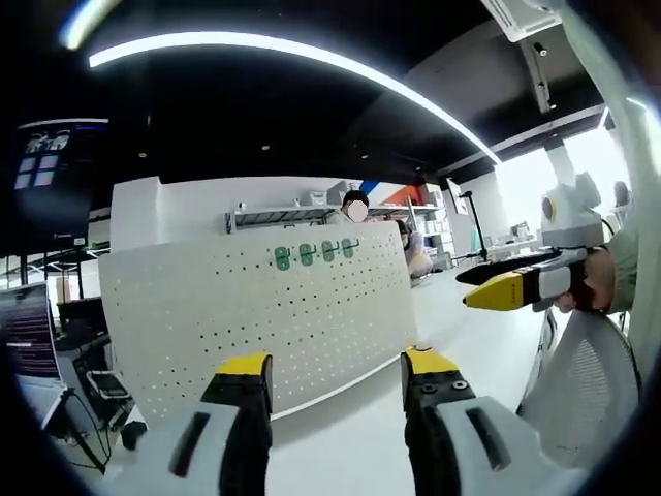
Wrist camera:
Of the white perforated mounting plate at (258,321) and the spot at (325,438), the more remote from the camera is the white perforated mounting plate at (258,321).
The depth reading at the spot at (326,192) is 324.2 cm.
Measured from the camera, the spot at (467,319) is 63.4 cm away.
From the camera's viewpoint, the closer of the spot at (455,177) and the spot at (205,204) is the spot at (205,204).
